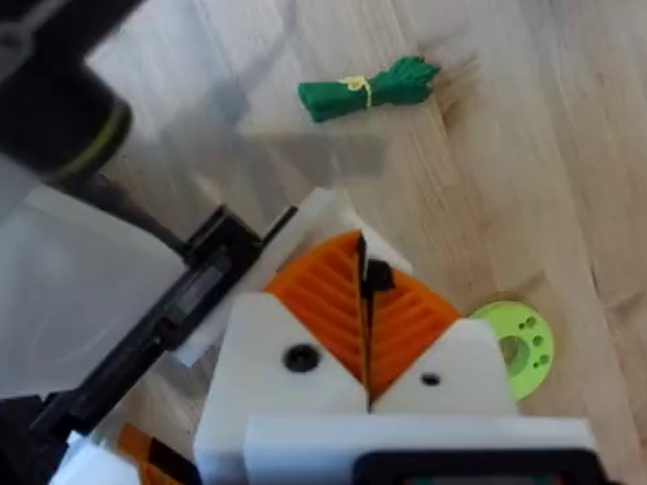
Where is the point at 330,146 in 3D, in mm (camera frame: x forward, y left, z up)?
(375, -6, 74)

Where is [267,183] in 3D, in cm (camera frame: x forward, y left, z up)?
(37.3, 4.1, 4.4)

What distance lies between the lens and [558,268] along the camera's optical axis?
0.423 m

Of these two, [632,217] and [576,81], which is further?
[632,217]

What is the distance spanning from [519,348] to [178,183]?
0.312m

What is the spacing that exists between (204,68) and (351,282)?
0.806 ft

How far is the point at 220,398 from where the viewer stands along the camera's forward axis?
0.129 m

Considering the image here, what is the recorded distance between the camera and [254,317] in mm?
154

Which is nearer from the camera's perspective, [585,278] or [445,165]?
[445,165]

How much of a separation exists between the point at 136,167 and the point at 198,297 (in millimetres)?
208

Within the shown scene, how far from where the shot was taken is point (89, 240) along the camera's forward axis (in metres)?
0.135

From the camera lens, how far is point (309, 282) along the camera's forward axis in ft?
0.560

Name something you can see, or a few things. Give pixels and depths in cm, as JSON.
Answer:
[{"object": "vegetable", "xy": [367, 88], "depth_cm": 34.8}]

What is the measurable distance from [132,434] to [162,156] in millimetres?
204

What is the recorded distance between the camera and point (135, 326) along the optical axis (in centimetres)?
17.7

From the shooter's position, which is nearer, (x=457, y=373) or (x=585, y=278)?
(x=457, y=373)

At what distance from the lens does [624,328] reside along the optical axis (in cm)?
44.4

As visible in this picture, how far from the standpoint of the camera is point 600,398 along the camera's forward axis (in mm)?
453
